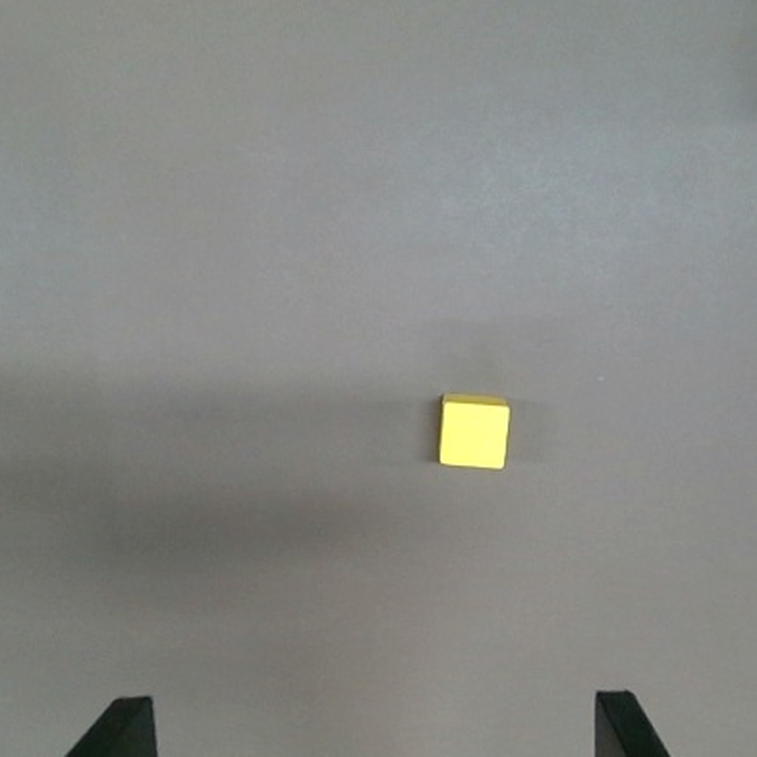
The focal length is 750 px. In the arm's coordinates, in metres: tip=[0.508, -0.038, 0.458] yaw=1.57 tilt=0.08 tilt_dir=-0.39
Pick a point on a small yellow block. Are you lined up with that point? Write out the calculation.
Small yellow block: pixel (474, 421)
Going straight down, the gripper lands at: (423, 403)
Gap right in the picture: about 0.039 m
Gap up in the picture: about -0.008 m
Picture right, in the arm's axes = (cos(yaw), sin(yaw)) = (cos(1.57), sin(1.57)) = (0.001, 1.000)
Picture up, in the arm's axes = (-sin(yaw), cos(yaw)) = (-1.000, 0.001)
Move = gap right * picture right + gap up * picture up = 0.039 * (0.001, 1.000) + (-0.008) * (-1.000, 0.001) = (0.008, 0.039) m
Goal = tip + move = (0.508, -0.038) + (0.008, 0.039) = (0.516, 0.001) m
Distance to move = sqrt(0.008^2 + 0.039^2) = 0.040 m
Lined up (within 0.02 m)? 0.040 >= 0.02, so no
